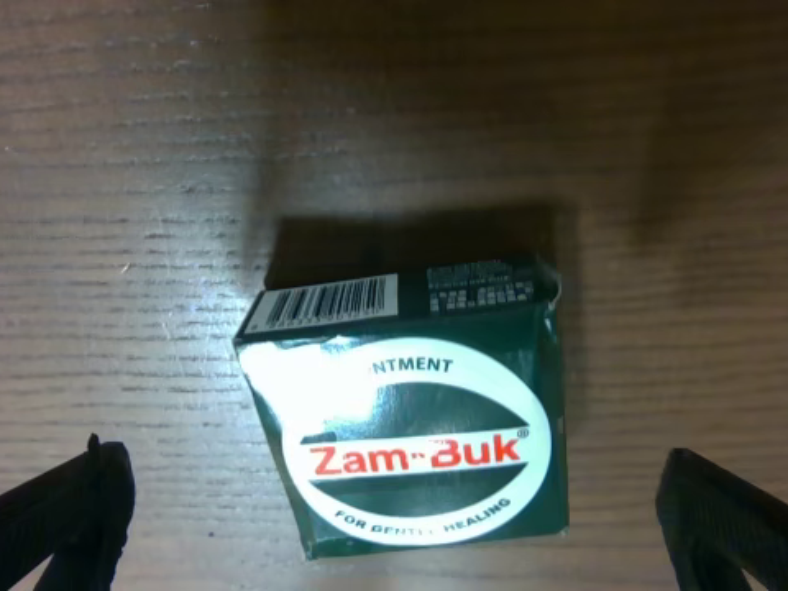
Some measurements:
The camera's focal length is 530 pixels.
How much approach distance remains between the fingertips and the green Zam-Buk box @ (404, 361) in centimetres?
1.3 cm
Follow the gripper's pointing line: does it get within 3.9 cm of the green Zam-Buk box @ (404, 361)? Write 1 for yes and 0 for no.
1
